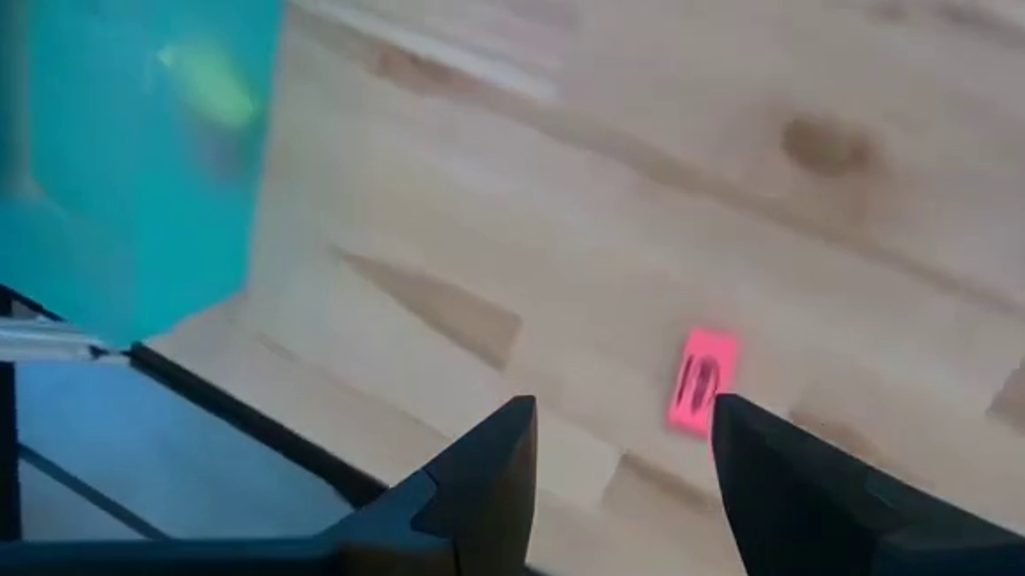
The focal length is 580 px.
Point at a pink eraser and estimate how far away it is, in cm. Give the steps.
Position in the image: (710, 360)
Opposite edges: (690, 432), (717, 331)
Apparent size = √((717 − 690)² + (432 − 331)²) = 105 px
Physical size ≈ 4.8 cm
Distance from the camera = focal length × physical size ÷ apparent size = 580 × 4.8 ÷ 105 = 26.5 cm
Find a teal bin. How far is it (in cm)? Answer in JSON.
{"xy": [135, 96], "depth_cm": 30.9}
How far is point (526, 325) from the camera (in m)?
0.273
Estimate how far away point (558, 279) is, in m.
0.261
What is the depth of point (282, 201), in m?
0.299
